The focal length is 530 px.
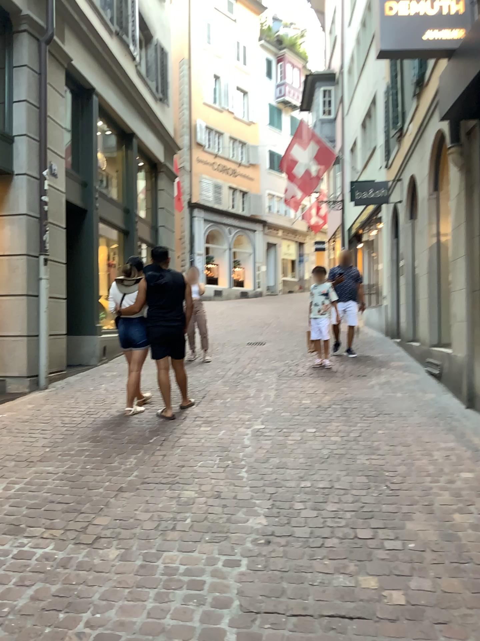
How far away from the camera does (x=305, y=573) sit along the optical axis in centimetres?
234

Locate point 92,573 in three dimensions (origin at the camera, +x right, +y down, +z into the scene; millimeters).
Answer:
(-652, 1156, 2371)

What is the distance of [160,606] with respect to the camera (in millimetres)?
2131

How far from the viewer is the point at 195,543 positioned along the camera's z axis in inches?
103

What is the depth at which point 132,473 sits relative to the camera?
140 inches

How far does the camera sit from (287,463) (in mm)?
3693

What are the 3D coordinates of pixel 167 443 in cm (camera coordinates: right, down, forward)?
(-56, 102, 421)

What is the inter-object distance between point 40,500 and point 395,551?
2.02 metres

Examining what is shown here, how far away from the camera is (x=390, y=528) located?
2.72m

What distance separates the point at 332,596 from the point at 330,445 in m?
1.89

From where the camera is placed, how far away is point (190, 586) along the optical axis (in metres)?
2.26

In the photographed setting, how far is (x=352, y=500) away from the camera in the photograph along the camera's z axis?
306 centimetres

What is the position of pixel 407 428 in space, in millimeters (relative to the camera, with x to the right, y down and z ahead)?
(1396, 948, 4410)

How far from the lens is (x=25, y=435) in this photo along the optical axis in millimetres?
4398

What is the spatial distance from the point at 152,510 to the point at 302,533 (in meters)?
0.86
